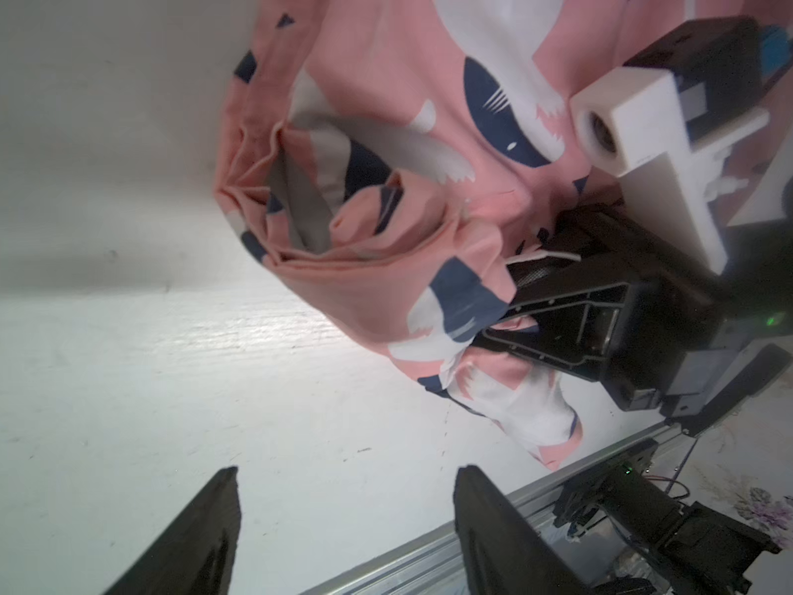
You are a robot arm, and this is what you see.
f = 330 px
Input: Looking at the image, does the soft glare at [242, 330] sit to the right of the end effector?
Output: No
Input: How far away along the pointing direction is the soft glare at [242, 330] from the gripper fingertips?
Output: Approximately 2.5 inches.
